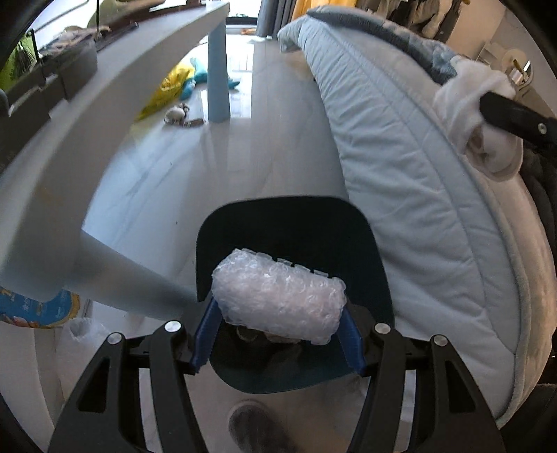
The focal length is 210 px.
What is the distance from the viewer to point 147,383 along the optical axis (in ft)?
1.114

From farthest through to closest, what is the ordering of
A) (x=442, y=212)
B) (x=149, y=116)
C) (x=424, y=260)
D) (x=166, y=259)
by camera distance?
(x=149, y=116) > (x=166, y=259) > (x=424, y=260) > (x=442, y=212)

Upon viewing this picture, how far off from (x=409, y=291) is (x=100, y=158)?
1.074 feet

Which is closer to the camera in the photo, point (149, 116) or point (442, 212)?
point (442, 212)

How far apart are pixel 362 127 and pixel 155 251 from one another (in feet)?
1.808

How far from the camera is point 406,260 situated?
0.243 metres

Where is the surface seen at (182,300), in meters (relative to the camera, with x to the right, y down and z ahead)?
(-0.145, 0.104, 0.291)

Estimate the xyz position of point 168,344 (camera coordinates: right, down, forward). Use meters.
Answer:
(-0.039, 0.041, 0.062)

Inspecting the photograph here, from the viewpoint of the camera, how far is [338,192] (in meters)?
0.640

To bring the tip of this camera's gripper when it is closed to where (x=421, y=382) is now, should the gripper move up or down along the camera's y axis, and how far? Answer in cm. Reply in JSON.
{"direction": "down", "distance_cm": 2.3}

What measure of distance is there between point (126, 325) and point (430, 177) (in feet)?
2.172

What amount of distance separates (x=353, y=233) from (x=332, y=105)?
14.15 inches

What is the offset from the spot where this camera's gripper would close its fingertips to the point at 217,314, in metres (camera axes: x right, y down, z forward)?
(-0.028, 0.004, -0.038)

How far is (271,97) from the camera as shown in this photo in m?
0.801

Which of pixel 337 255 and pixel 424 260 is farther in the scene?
pixel 337 255

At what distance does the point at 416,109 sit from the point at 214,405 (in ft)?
2.249

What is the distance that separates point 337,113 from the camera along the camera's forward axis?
434 mm

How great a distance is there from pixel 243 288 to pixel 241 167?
1.906ft

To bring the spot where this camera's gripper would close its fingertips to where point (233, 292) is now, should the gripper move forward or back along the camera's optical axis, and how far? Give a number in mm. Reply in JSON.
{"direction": "back", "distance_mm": 37}

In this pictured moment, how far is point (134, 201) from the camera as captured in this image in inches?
20.80

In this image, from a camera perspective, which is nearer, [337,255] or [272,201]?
[272,201]

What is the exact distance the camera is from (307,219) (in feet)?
1.031

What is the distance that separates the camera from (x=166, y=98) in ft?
2.206

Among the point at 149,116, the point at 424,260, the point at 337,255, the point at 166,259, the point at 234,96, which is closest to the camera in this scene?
the point at 424,260

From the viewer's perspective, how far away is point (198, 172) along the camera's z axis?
59.6 cm

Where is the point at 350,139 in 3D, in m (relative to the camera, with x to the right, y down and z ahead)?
(0.148, -0.186, 0.385)

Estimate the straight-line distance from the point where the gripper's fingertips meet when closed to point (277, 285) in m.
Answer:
0.039
